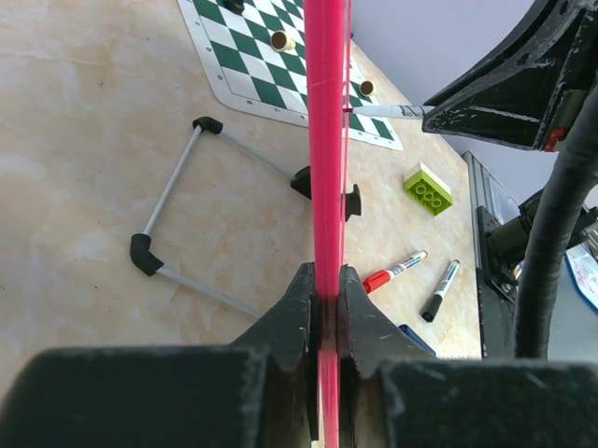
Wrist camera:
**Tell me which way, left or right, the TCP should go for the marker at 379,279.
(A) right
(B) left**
(A)

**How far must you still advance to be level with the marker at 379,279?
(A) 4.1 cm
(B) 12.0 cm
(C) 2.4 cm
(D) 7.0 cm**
(B)

